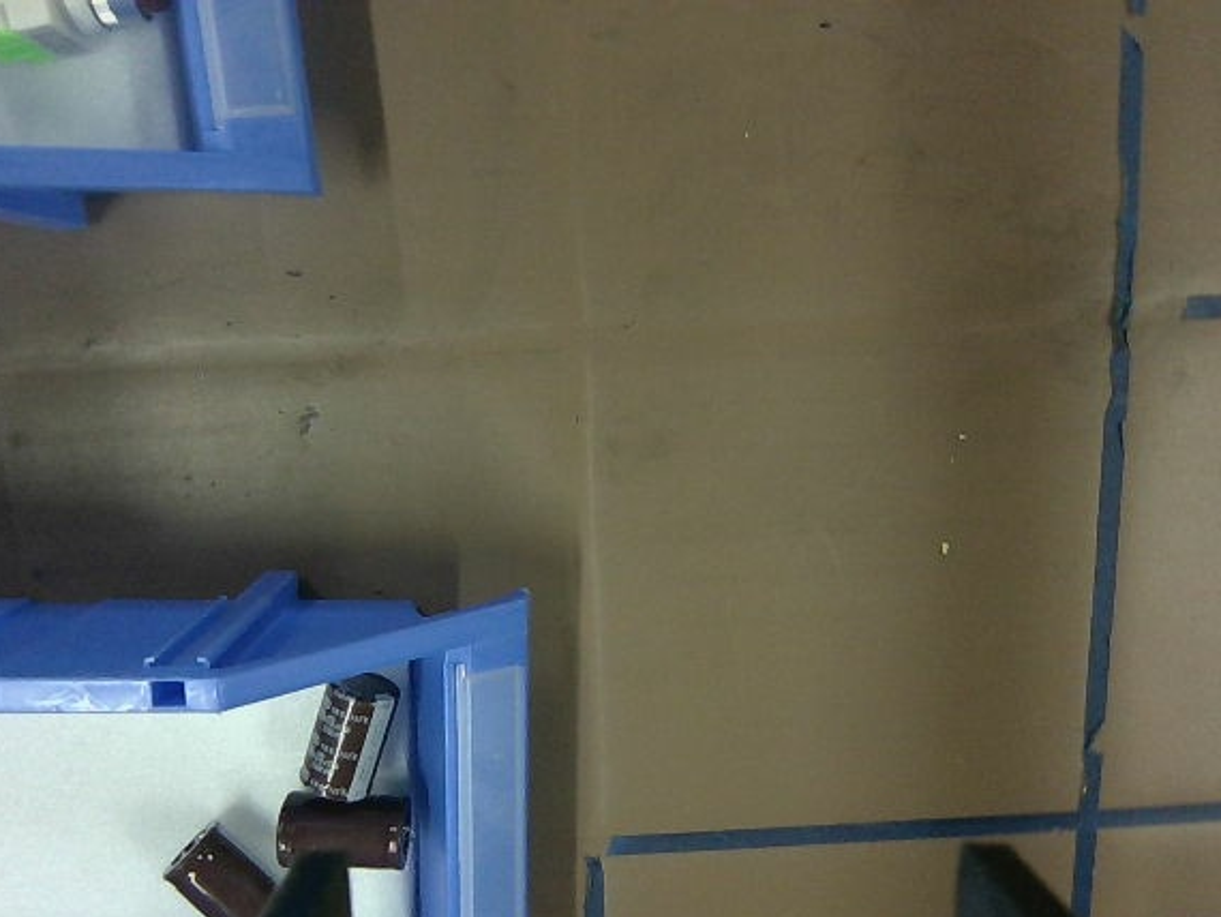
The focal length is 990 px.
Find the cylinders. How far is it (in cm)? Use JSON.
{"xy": [343, 825], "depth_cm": 41.0}
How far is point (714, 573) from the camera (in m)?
0.447
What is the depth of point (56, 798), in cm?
42.8
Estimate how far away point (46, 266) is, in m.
0.411
